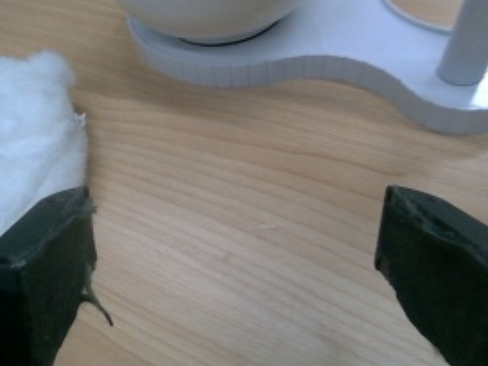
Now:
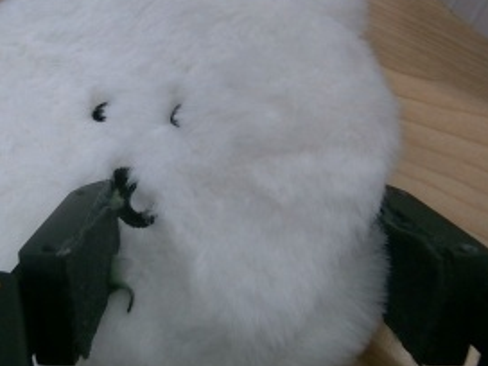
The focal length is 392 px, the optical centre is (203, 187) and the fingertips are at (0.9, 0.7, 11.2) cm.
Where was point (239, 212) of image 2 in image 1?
out of view
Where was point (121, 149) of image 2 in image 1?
out of view
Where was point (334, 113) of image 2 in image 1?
[33, 119]
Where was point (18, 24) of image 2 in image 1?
out of view
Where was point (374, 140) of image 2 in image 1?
[53, 129]
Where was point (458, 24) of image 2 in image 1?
[146, 67]
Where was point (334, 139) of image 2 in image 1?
[33, 130]
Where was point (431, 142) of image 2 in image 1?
[121, 129]
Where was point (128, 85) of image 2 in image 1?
out of view
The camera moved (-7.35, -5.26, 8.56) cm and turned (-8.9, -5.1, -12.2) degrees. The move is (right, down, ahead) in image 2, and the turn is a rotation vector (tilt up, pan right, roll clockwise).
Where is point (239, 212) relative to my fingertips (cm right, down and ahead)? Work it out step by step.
Match in image 1: out of view, so can't triangulate
Estimated depth ≈ 8.2 cm
Right of the camera = (x - centre x) × depth / focal length = (239 - 203) × 8.2 / 392 = 0.8 cm
Down from the camera = (y - centre y) × depth / focal length = (212 - 187) × 8.2 / 392 = 0.5 cm
Offset = (right, down, depth) - fingertips = (0.8, 0.5, 8.2) - (0.9, 0.7, 11.2) = (-0.1, -0.2, -3.0) cm
Would closing now pinch that exact spot? maybe
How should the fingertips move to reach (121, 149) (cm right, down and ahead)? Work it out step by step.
Match in image 1: out of view, so can't triangulate
Estimated depth ≈ 9.2 cm
Right of the camera = (x - centre x) × depth / focal length = (121 - 203) × 9.2 / 392 = -1.9 cm
Down from the camera = (y - centre y) × depth / focal length = (149 - 187) × 9.2 / 392 = -0.9 cm
Offset = (right, down, depth) - fingertips = (-1.9, -0.9, 9.2) - (0.9, 0.7, 11.2) = (-2.8, -1.6, -2.0) cm
Would closing now pinch that exact spot? no
